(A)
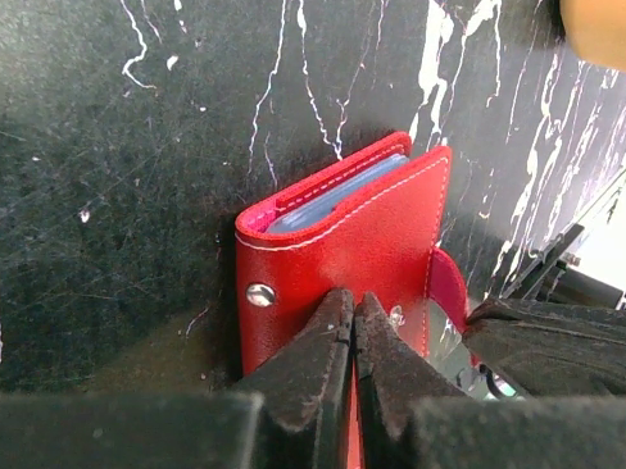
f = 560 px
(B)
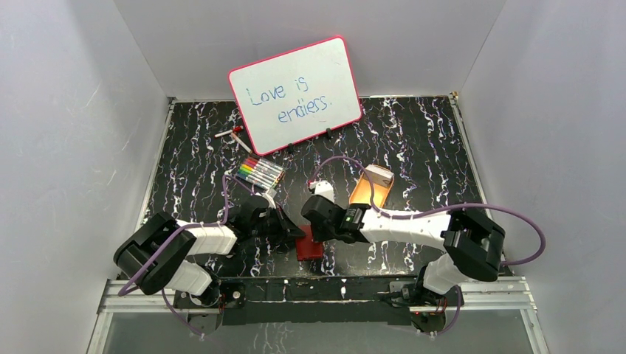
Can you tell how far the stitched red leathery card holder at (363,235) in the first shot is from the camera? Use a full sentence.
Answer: The distance between the lens and the stitched red leathery card holder at (363,235) in the first shot is 5.4 inches.
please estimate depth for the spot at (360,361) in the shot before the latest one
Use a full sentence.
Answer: The image puts the spot at (360,361) in the shot before the latest one at a depth of 3.7 inches.
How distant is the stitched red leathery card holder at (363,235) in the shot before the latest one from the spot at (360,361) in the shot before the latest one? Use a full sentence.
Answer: The spot at (360,361) in the shot before the latest one and the stitched red leathery card holder at (363,235) in the shot before the latest one sit about 1.9 inches from each other.
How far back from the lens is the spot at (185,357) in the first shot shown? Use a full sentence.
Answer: From the lens, the spot at (185,357) in the first shot shown is about 5.1 inches away.
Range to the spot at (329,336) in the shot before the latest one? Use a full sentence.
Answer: The distance between the lens and the spot at (329,336) in the shot before the latest one is 4.2 inches.
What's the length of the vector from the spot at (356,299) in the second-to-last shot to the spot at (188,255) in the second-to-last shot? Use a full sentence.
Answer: The direct distance between the spot at (356,299) in the second-to-last shot and the spot at (188,255) in the second-to-last shot works out to 1.9 inches.
